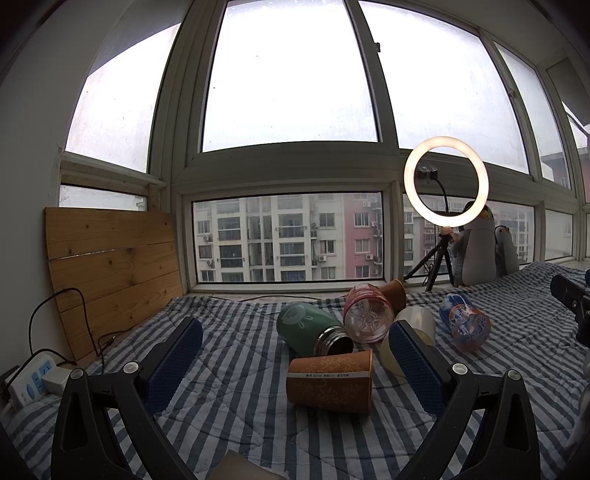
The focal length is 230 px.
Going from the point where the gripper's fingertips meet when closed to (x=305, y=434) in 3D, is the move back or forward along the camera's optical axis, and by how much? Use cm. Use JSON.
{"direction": "forward", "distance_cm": 3.2}

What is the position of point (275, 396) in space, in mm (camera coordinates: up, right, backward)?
(-165, -24, -222)

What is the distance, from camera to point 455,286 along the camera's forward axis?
0.60m

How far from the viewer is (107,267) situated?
35.2cm

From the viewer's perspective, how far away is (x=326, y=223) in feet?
2.29

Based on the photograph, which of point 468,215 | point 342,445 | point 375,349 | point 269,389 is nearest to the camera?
point 342,445

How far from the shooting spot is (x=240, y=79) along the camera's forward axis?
616mm

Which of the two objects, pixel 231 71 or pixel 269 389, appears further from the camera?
pixel 231 71

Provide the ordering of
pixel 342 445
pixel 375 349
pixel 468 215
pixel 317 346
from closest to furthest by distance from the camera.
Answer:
pixel 342 445, pixel 317 346, pixel 375 349, pixel 468 215

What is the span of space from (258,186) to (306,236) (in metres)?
0.21

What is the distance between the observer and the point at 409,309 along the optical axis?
0.976ft

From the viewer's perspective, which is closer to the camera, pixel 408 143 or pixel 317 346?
pixel 317 346

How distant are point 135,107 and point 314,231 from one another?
71.3cm

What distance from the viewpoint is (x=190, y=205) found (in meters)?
0.70

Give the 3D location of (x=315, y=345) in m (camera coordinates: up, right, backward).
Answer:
(-0.118, 0.025, -0.271)

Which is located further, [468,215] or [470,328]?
[468,215]

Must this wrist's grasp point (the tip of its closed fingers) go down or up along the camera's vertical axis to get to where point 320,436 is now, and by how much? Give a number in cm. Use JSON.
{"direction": "down", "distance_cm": 13.6}

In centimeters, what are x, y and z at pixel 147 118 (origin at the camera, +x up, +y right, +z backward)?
(43.9, -48.9, -53.1)

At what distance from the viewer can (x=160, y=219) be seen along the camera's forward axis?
57.4 centimetres

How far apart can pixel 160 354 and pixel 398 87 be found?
945mm

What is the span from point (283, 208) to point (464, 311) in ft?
1.86

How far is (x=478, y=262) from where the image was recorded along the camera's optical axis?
54.7 cm

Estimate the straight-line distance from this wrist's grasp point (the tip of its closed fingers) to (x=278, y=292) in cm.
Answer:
55.8

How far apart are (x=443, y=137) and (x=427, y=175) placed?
0.13m

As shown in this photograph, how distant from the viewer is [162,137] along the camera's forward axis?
23.04 inches

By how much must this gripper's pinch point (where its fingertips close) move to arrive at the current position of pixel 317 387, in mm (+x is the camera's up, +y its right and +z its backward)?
(-91, 20, -54)

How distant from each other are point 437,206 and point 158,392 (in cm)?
75.0
